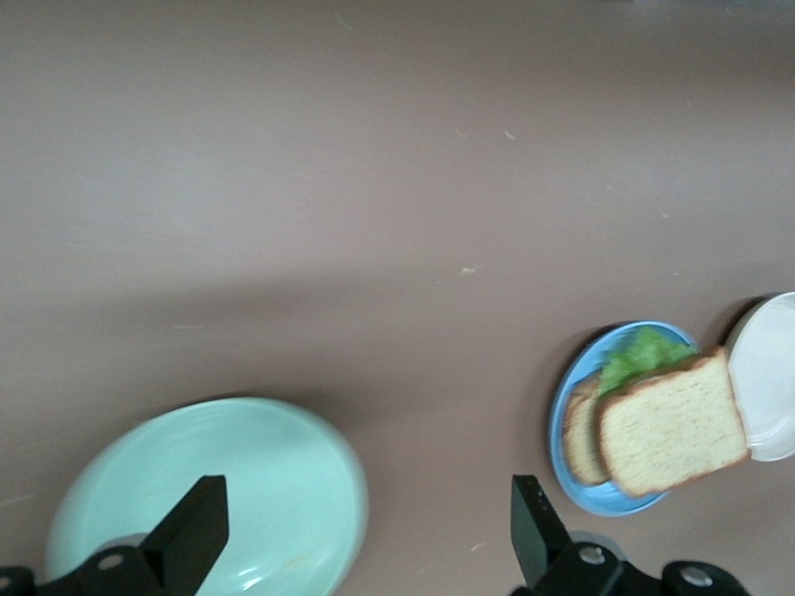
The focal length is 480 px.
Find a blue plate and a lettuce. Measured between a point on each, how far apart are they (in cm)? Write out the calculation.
Blue plate: at (603, 499), depth ~ 47.7 cm
Lettuce: at (650, 350), depth ~ 45.5 cm
Offset across the image ~ 15.5 cm
Depth offset = 47.7 - 45.5 = 2.2 cm
Distance = sqrt(offset across the image**2 + depth offset**2) = sqrt(15.5**2 + 2.2**2) = 15.7 cm
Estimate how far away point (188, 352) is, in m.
0.32
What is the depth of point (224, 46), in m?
0.30
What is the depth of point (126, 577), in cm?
9.7
